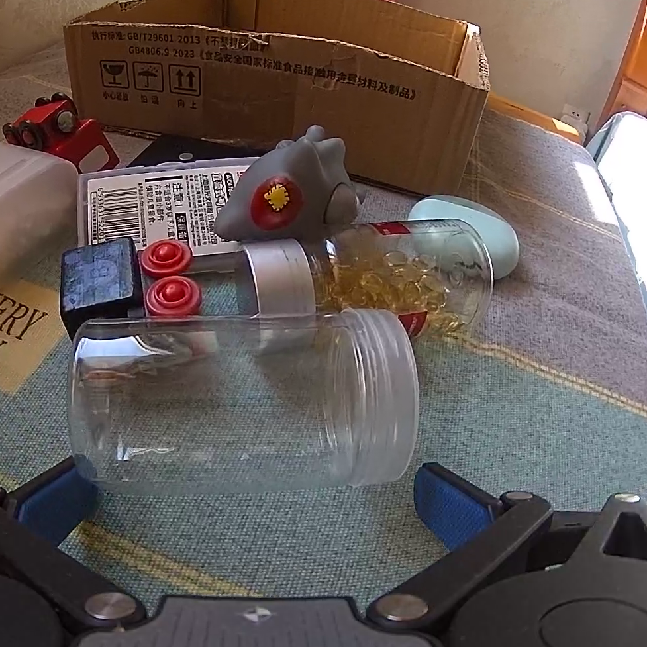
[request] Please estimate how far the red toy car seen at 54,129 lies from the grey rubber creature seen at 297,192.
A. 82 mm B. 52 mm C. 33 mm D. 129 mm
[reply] D
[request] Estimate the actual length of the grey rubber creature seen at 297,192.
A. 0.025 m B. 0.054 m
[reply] B
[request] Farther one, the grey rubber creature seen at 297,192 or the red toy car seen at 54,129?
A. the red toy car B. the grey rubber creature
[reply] A
